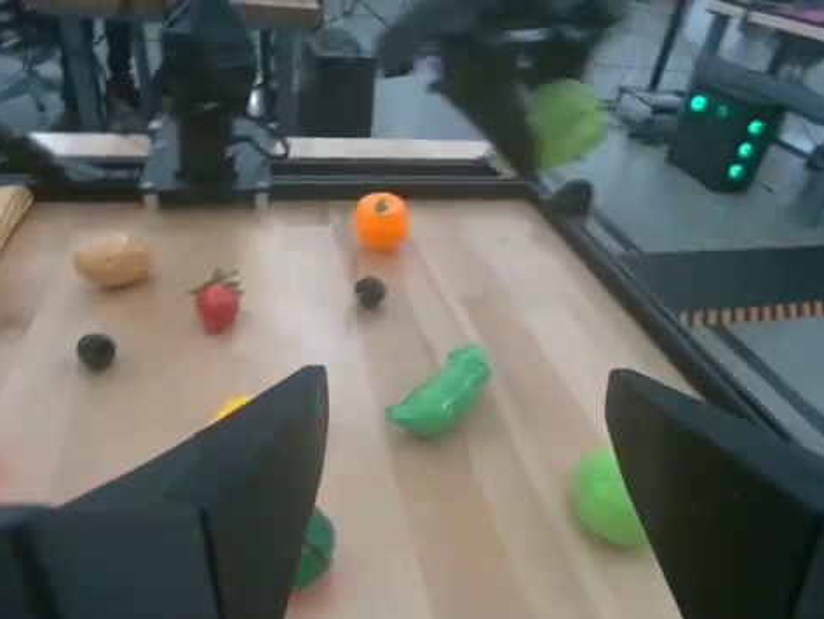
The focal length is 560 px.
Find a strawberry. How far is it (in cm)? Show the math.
Position in the image: (216, 295)
Endpoints: (212, 277), (226, 326)
Apparent size = √((226 − 212)² + (326 − 277)²) = 51 px
Actual size ≈ 3.9 cm
Distance from the camera = focal length × actual size / apparent size = 560 × 3.9 / 51 = 42.8 cm
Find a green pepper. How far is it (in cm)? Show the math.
Position in the image: (434, 407)
Endpoints: (431, 379), (462, 414)
Apparent size = √((462 − 431)² + (414 − 379)²) = 47 px
Actual size ≈ 3.0 cm
Distance from the camera = focal length × actual size / apparent size = 560 × 3.0 / 47 = 35.7 cm
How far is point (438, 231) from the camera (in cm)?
58.8
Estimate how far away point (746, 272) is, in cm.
238.5
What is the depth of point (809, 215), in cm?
300.9
